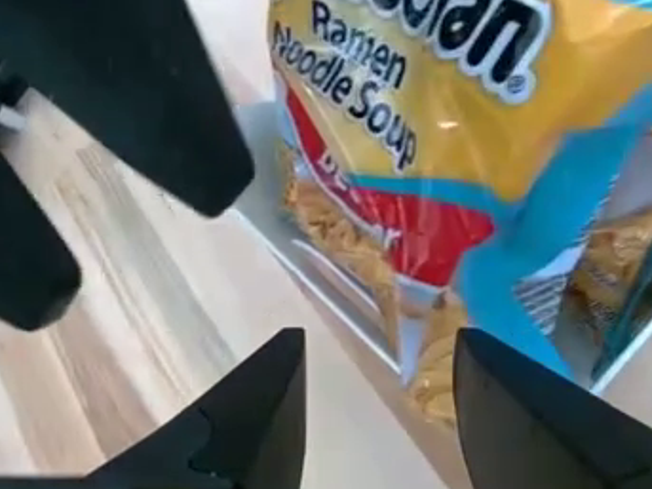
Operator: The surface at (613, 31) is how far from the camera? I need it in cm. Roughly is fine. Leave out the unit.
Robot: 9
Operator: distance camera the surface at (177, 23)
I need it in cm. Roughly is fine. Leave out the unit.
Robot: 9
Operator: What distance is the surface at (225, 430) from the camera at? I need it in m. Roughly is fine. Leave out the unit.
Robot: 0.07
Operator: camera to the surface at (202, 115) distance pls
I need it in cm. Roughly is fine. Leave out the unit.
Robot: 9
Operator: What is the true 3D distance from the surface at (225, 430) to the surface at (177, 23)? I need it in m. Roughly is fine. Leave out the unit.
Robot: 0.06
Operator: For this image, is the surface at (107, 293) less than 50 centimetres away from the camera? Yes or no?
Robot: yes
